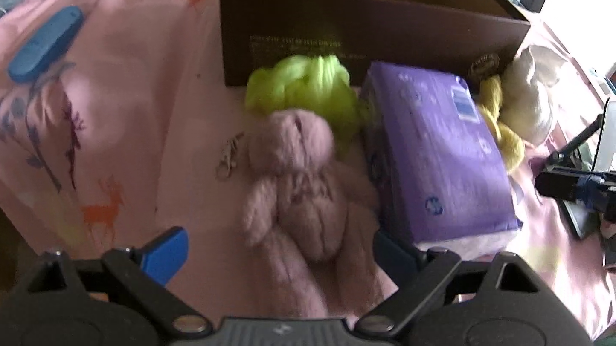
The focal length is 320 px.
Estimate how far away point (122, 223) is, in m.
0.277
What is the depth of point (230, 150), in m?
0.247
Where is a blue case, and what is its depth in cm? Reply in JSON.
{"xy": [53, 38], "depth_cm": 31.6}
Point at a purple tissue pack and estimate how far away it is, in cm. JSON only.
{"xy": [434, 160], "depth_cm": 18.2}
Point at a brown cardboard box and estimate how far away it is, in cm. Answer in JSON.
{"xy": [425, 10], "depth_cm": 21.6}
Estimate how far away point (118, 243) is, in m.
0.269
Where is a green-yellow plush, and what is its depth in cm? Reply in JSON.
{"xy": [316, 83], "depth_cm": 23.4}
